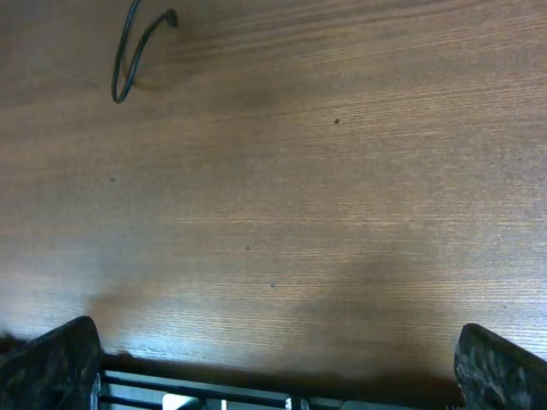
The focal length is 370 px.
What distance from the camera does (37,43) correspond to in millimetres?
486

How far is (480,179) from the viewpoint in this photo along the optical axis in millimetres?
292

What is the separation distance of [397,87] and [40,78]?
17.49 inches

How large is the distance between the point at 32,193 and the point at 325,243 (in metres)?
0.382

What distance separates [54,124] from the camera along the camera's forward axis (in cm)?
46.6

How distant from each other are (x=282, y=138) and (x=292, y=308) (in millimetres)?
160

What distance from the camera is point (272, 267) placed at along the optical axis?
35.1cm

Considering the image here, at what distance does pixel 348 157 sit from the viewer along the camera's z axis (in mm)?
331

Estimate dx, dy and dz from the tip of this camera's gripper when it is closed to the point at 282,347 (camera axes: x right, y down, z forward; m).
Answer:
(0.007, 0.099, 0.249)

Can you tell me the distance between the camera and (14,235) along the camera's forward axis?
1.577ft

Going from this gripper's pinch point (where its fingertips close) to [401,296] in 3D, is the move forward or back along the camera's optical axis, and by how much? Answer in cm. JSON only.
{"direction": "forward", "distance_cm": 21.4}

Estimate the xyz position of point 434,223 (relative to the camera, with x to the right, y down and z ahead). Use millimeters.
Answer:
(134, 16, 303)

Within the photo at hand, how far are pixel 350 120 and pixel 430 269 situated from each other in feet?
0.479

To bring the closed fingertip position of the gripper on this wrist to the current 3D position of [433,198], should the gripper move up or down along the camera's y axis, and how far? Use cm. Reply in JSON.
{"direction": "up", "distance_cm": 4.0}

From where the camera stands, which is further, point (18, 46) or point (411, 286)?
point (18, 46)

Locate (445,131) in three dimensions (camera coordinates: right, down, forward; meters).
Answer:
(0.143, -0.061, 0.304)

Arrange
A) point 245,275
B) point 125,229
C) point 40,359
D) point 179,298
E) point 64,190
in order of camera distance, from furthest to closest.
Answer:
1. point 64,190
2. point 125,229
3. point 179,298
4. point 245,275
5. point 40,359

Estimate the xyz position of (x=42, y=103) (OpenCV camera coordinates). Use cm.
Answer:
(-29.5, -13.1, 47.6)

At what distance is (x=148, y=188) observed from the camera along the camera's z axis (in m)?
0.408

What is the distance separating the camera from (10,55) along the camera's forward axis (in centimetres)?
50.3

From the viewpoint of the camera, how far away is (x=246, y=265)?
1.185 ft

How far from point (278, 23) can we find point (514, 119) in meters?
0.229

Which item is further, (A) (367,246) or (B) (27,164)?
(B) (27,164)

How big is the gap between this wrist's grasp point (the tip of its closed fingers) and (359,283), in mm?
241

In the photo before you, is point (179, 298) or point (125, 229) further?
point (125, 229)

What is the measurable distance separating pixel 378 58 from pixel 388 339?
0.246 metres

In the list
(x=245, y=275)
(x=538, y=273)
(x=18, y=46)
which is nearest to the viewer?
(x=538, y=273)
